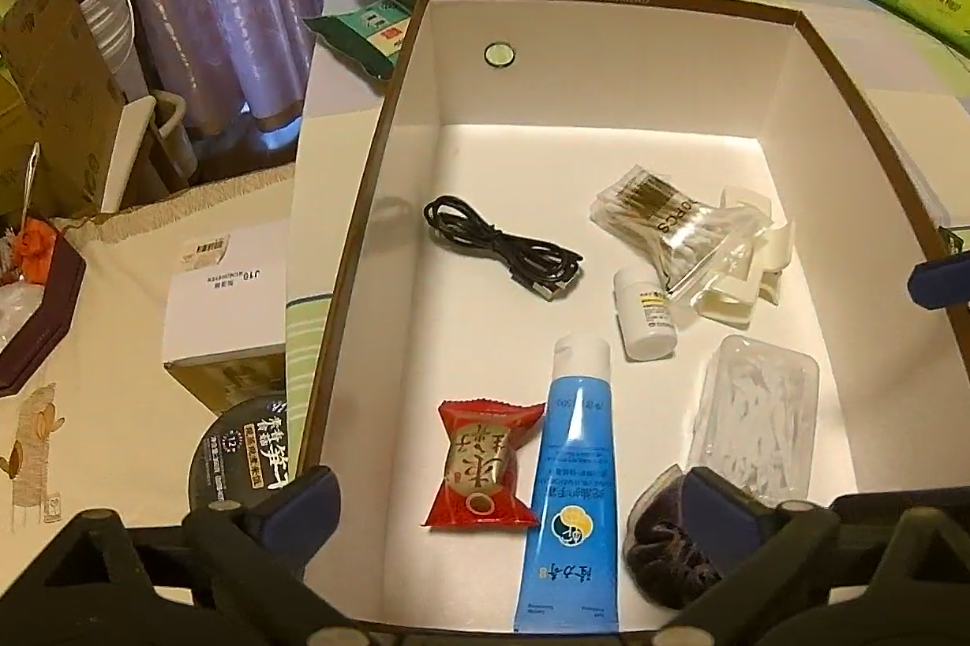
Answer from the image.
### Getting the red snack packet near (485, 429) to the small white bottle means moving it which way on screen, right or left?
right

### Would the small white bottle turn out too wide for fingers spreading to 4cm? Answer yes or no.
no

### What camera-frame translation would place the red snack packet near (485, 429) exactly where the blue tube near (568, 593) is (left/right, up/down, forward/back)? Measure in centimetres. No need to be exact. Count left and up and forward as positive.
-4, -7, -2

